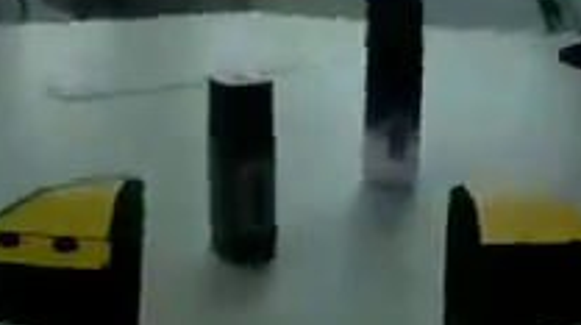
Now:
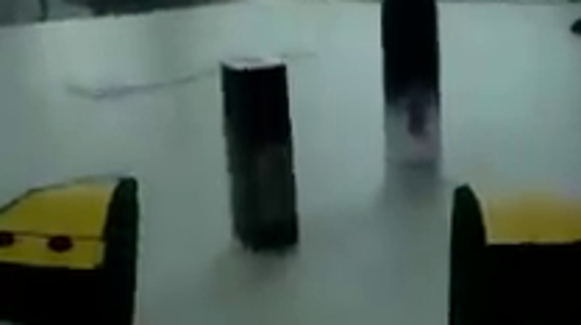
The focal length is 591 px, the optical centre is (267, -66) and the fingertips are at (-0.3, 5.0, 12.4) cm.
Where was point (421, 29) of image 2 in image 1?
[405, 52]
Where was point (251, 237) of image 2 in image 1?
[229, 251]
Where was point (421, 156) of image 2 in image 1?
[398, 179]
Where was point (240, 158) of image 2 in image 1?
[222, 171]
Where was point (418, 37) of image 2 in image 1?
[402, 60]
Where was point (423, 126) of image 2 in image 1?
[403, 150]
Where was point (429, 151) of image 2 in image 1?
[407, 174]
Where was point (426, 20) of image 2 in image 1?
[412, 44]
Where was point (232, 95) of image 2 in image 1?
[217, 108]
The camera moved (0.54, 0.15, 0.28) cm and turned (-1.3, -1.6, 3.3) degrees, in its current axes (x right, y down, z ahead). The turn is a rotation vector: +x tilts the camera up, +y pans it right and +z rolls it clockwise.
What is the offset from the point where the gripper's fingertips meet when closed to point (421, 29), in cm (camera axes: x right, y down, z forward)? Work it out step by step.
Match in image 1: (405, 52)
Lens distortion: small
Corrected for the turn = (405, 52) rotated by (1.3, 1.6, -3.3) degrees = (428, 30)
Shift in x = 428 − 421 = 7 px, too small to triangulate
Depth ≈ 29.8 cm
Right of the camera ≈ 8.0 cm
Down from the camera ≈ 4.9 cm
From the fingertips = (right, down, depth) − fingertips = (8.0, 4.9, 29.8) − (-0.3, 5.0, 12.4) = (8.3, -0.1, 17.4) cm
Between the fingers? no
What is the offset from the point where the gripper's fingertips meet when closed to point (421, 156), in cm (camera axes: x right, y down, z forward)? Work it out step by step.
Match in image 1: (398, 179)
Lens distortion: too large to triangulate
Depth ≈ 30.0 cm
Right of the camera ≈ 8.4 cm
Down from the camera ≈ 12.2 cm
From the fingertips = (right, down, depth) − fingertips = (8.4, 12.2, 30.0) − (-0.3, 5.0, 12.4) = (8.7, 7.2, 17.6) cm
Between the fingers? no
